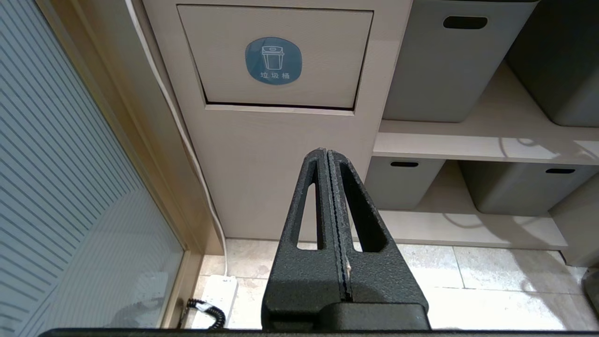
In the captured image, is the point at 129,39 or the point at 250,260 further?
the point at 250,260

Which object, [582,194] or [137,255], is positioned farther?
[582,194]

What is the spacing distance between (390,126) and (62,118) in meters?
0.65

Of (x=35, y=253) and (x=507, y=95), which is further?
(x=507, y=95)

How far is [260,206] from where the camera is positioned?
888 millimetres

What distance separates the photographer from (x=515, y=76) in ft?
3.00

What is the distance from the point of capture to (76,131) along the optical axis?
1.533 feet

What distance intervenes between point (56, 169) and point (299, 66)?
41.0cm

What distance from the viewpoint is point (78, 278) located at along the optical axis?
49.6 cm

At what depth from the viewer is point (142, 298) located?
70.3cm

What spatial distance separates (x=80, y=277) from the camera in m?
0.50

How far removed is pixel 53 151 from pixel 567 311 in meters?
1.31

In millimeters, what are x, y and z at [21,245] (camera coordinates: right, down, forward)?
(-355, 92, 391)

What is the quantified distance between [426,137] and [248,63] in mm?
453

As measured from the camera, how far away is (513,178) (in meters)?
0.91

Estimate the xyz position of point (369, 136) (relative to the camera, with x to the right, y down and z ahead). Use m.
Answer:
(0.150, -0.080, 0.653)

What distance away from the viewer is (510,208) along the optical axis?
3.382ft
